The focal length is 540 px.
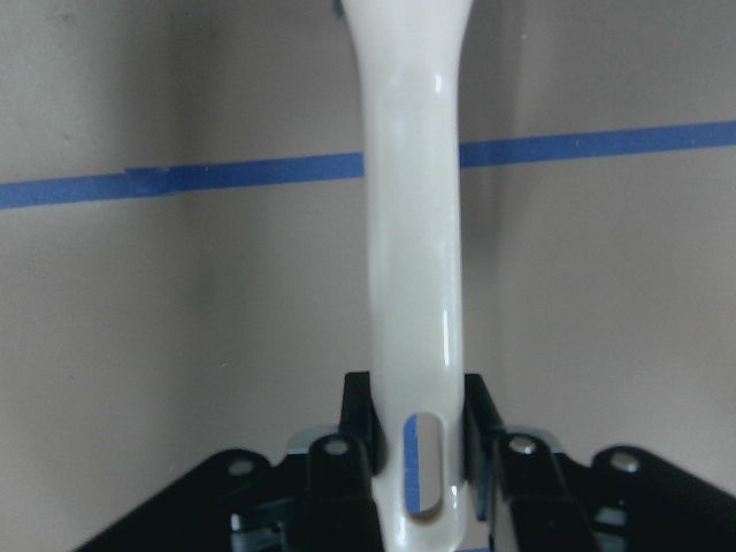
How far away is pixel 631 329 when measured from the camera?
250 mm

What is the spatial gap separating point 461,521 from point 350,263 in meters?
0.12

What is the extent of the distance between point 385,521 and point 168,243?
140 mm

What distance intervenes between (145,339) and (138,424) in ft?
0.17

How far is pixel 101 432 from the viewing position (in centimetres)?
26.0

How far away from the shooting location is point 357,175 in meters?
0.21

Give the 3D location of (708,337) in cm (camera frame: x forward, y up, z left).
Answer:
(25.5, -3.0, -15.7)

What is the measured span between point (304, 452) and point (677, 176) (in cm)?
18.8

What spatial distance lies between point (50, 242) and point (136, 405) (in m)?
0.09

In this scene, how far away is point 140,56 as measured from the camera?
0.18m

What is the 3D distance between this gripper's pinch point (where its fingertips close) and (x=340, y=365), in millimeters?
95

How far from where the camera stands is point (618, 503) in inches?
3.92

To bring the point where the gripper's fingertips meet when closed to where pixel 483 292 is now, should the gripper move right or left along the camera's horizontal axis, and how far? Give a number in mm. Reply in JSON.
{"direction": "right", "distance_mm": 35}

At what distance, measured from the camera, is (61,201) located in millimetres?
206

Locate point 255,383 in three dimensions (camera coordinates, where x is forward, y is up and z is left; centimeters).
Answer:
(25.2, -5.1, 5.7)

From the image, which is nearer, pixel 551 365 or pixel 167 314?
pixel 167 314

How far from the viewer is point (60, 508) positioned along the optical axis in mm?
283

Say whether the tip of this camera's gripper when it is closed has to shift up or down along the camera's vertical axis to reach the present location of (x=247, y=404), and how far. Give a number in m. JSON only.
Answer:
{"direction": "down", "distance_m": 0.023}

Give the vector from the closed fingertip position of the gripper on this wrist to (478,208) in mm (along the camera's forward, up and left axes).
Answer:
(58, 65, -30)

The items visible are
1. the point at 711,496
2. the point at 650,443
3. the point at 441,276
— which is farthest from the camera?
the point at 650,443

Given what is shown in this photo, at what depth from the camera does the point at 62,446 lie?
0.861ft

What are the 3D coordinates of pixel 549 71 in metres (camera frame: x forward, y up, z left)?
(0.194, 0.073, -0.062)

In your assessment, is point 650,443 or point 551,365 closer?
point 551,365

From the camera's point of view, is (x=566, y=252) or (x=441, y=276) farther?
(x=566, y=252)

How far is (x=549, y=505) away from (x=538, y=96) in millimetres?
155

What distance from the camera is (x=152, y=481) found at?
0.911 feet

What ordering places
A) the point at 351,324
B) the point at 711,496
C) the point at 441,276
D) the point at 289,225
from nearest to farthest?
the point at 711,496, the point at 441,276, the point at 289,225, the point at 351,324
